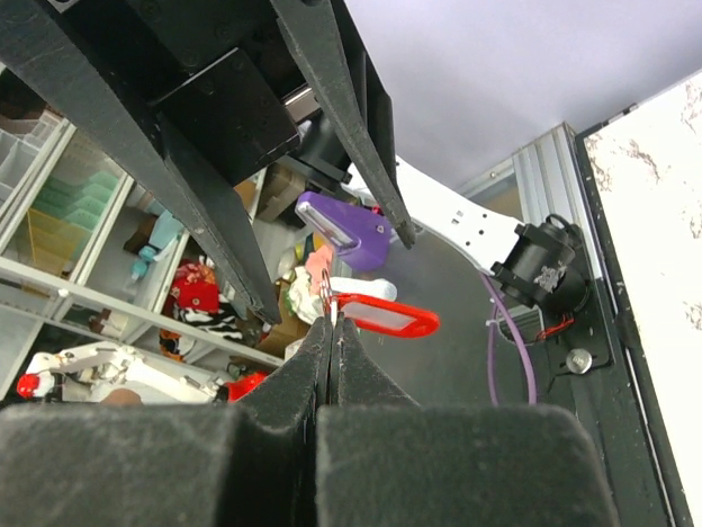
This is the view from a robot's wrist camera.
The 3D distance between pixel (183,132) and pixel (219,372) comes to 92.6 inches.
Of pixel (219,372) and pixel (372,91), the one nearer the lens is pixel (372,91).
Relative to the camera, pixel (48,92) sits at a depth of 5.0 inches.
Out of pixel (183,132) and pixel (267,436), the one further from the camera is pixel (183,132).
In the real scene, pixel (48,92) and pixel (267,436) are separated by 5.3 inches, point to point.
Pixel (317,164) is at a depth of 18.3 inches.
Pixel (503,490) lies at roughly 1.2 inches from the camera.
